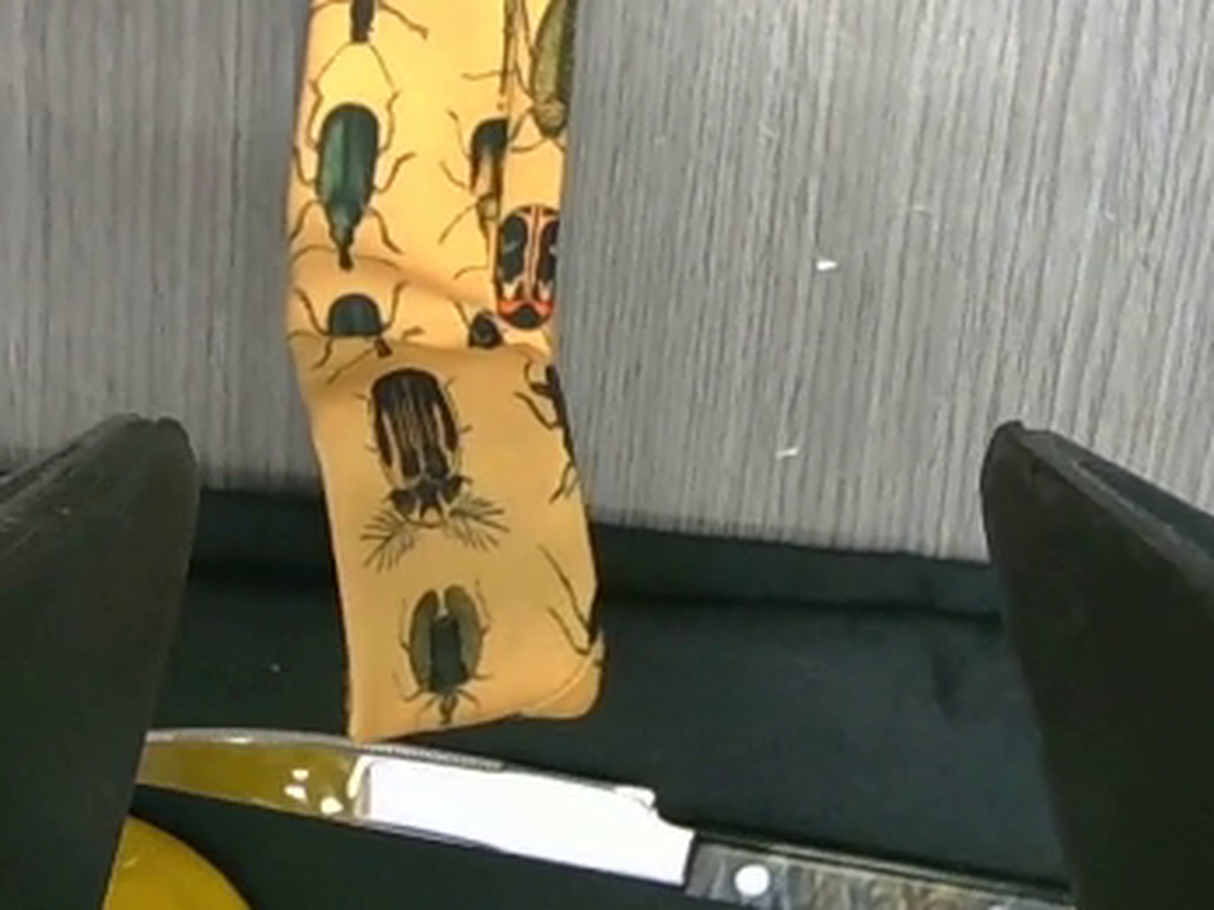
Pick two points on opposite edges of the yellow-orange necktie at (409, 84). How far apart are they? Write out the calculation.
Actual size: about 4.3 cm
Opposite edges: (307, 80), (569, 92)
Apparent size = sqrt((569 - 307)^2 + (92 - 80)^2) = 262 px
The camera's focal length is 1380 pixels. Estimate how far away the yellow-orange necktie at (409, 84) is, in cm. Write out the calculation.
Depth = focal length * actual size / apparent size = 1380 * 4.3 / 262 = 22.6 cm
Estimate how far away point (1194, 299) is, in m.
0.241
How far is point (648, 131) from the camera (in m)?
0.235
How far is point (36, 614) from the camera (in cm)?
10.9
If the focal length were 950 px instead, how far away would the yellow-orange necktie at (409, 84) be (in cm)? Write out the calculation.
Depth = focal length * actual size / apparent size = 950 * 4.3 / 262 = 15.6 cm
